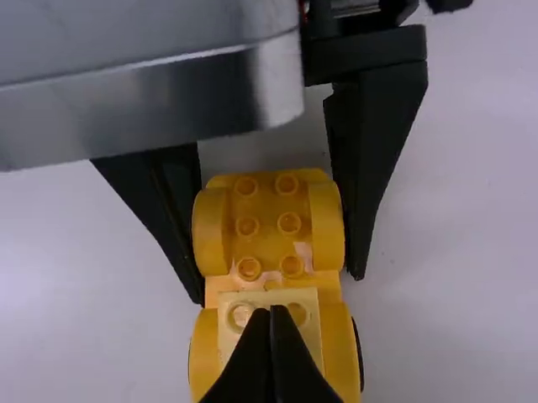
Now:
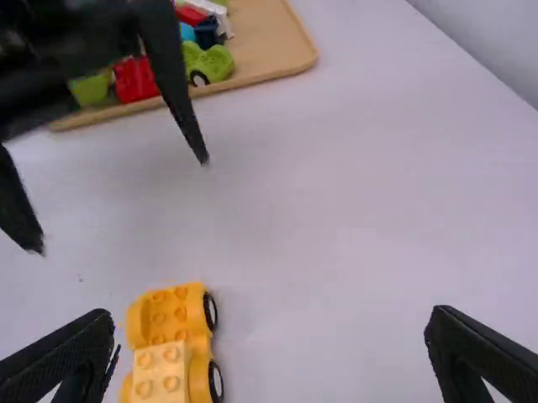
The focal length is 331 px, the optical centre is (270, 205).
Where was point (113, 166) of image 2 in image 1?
out of view
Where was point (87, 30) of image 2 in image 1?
moved
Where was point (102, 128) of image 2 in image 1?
out of view
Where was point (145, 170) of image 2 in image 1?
out of view
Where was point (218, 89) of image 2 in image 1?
out of view
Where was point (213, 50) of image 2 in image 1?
out of view
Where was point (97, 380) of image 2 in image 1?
on the gripper
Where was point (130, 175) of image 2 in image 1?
out of view
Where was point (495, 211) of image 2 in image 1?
out of view
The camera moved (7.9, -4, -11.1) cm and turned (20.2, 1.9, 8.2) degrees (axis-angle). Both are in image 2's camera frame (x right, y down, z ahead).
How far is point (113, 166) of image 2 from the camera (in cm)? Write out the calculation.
Match in image 1: out of view, so can't triangulate
Depth ≈ 36.7 cm
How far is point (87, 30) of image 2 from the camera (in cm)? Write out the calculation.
Match in image 1: it moved, so can't triangulate
Depth ≈ 15.7 cm
